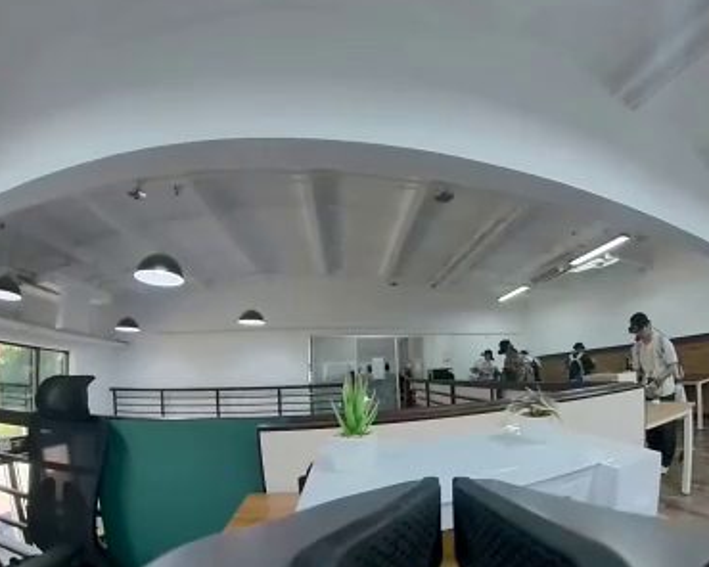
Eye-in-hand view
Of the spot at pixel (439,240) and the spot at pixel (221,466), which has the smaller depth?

the spot at pixel (221,466)

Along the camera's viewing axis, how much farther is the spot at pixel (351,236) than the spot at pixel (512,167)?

3.64m

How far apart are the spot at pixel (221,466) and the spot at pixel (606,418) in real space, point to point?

1.57m

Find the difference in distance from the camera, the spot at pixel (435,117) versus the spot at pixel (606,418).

0.52m

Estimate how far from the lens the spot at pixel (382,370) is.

5.32m

